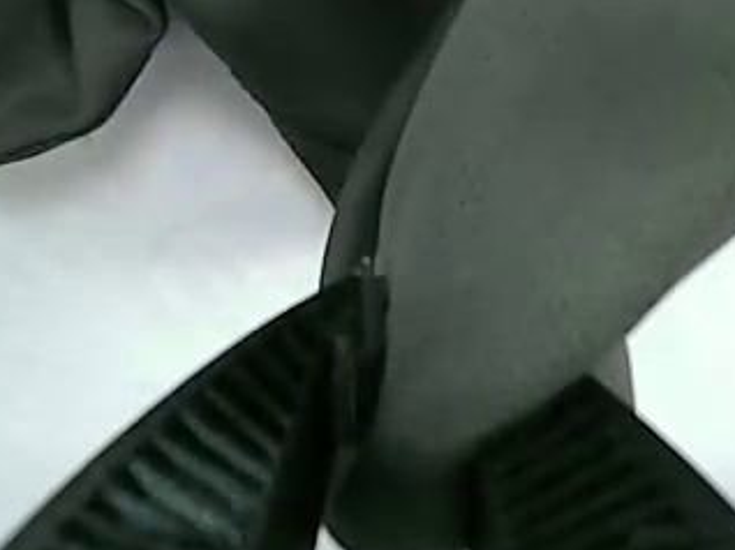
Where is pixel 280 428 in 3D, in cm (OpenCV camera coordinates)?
(-0.8, 1.5, 10.4)

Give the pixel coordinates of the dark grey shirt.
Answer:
[731, 3]

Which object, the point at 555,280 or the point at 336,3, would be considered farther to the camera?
the point at 336,3

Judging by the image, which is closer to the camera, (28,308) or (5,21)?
(5,21)

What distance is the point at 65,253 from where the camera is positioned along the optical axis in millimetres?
197

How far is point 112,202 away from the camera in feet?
0.63

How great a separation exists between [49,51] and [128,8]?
0.52 inches

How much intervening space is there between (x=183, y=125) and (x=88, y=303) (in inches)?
1.63

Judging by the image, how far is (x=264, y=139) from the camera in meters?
0.18

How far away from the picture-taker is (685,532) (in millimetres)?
91

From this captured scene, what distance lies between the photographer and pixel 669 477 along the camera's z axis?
97 mm

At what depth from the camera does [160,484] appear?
0.321ft

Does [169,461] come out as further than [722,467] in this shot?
No

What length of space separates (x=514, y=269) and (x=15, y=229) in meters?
0.12

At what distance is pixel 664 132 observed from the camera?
105 millimetres

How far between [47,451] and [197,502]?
0.13m

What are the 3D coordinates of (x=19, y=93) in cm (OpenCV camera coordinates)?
(-5.1, -2.7, 15.7)

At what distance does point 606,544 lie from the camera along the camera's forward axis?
0.09 m
